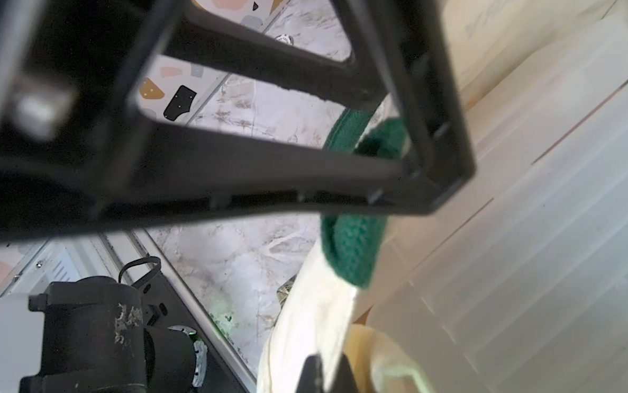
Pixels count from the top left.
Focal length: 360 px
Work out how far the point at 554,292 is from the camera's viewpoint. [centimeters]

21.1 centimeters

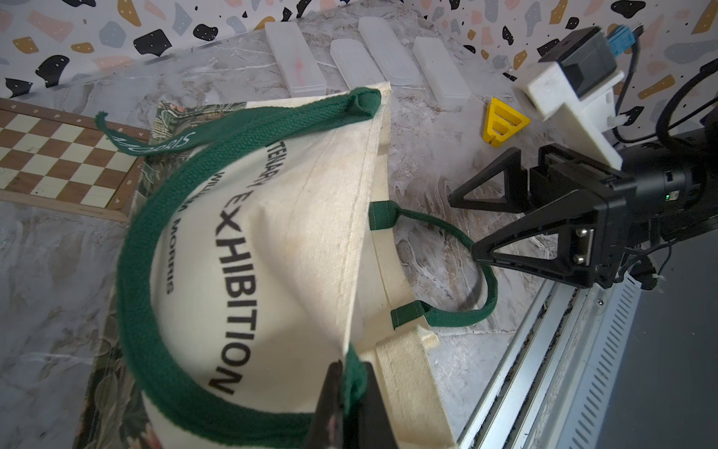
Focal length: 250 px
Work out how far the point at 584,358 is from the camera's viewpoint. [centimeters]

35.3 centimeters

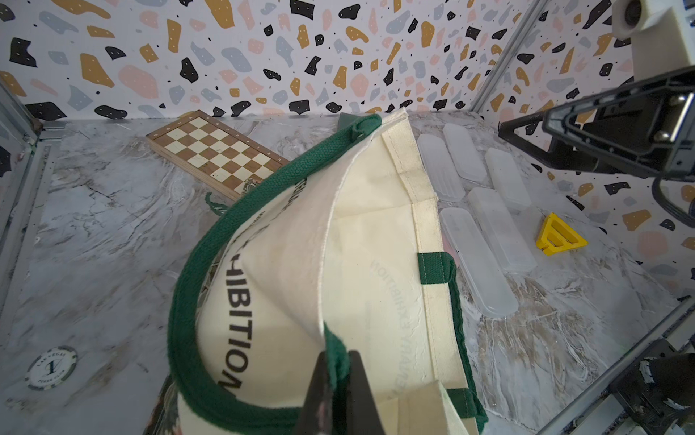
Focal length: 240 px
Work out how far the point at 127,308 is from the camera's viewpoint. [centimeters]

30.9 centimeters

